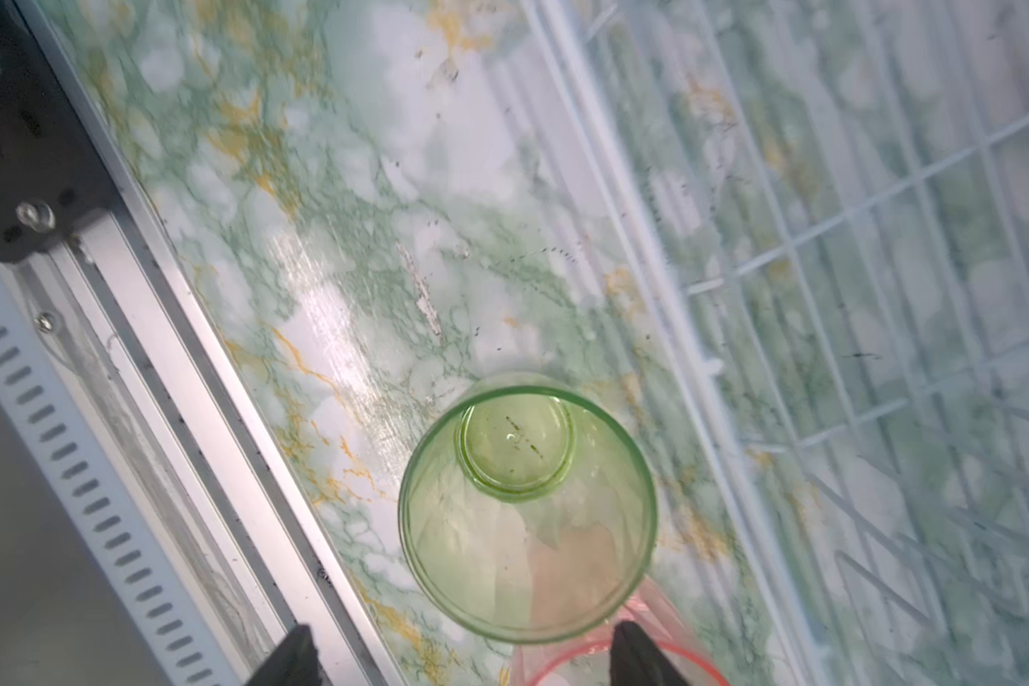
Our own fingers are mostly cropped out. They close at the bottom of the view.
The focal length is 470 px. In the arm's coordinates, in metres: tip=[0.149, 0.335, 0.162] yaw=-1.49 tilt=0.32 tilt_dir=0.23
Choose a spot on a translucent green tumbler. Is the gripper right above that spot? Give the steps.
Translucent green tumbler: pixel (525, 489)
Where the gripper would land: (471, 436)
Error right in the picture: about 0.027 m
Error up in the picture: about -0.025 m
Picture right, in the arm's axes = (cos(yaw), sin(yaw)) = (cos(-1.49), sin(-1.49)) = (0.081, -0.997)
Picture up, in the arm's axes = (-sin(yaw), cos(yaw)) = (0.997, 0.081)
Move = error right * picture right + error up * picture up = 0.027 * (0.081, -0.997) + (-0.025) * (0.997, 0.081) = (-0.023, -0.029) m
Goal = tip + move = (0.149, 0.335) + (-0.023, -0.029) = (0.126, 0.306) m
Distance to move = sqrt((-0.023)^2 + (-0.029)^2) = 0.037 m
Lined up (within 0.02 m)? 0.037 >= 0.02, so no
